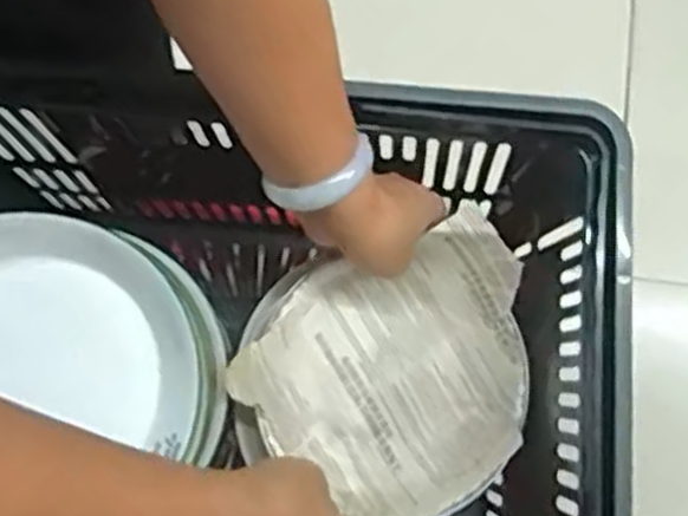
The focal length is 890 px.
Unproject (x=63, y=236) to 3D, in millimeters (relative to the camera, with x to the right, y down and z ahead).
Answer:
(-166, -15, 550)

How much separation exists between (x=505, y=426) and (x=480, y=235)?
0.129 m

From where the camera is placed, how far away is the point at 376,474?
0.605 meters

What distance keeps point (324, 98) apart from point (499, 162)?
0.488 feet

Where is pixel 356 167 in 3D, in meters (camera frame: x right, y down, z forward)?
(0.008, -0.051, 0.488)

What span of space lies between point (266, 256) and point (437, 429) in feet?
0.703

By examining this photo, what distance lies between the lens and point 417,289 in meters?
0.615

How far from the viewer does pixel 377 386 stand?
2.014ft

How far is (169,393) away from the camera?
0.569 m

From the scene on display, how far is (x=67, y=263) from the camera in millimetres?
564

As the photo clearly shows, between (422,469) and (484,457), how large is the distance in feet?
0.135

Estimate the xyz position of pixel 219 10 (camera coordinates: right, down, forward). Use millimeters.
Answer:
(-55, -110, 390)

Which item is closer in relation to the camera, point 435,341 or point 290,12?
point 290,12

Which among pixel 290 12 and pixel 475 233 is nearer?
pixel 290 12

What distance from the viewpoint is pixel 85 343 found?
57.6cm

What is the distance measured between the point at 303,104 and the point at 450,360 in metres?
0.252

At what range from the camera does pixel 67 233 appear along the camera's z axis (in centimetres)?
54.8

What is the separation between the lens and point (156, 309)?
1.841 ft

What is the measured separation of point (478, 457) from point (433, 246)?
0.142 metres

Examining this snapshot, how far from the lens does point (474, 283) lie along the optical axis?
0.604 meters
